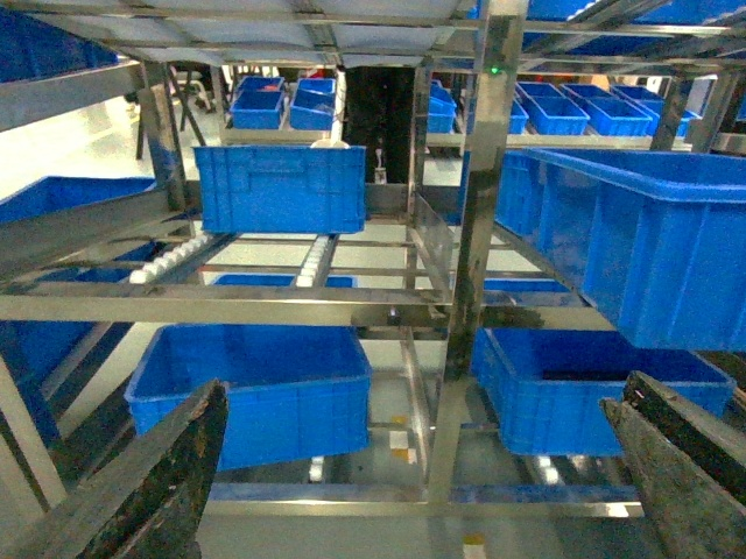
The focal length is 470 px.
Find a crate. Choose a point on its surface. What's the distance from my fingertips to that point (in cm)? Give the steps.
Where the fingertips would meet: at (425, 398), depth ~ 10.0 cm
Crate: at (260, 189), depth ~ 86.1 cm
Forward = object depth - fingertip depth = 86.1 - 10.0 = 76.1 cm
Right of the fingertips ~ -23.5 cm
Down from the fingertips ~ -21.0 cm
Straight-line distance = sqrt(forward**2 + right**2 + down**2) = sqrt(76.1**2 + (-23.5)**2 + (-21.0)**2) = 82.4 cm
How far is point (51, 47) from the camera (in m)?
0.87
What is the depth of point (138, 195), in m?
1.04
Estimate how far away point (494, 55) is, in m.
0.49
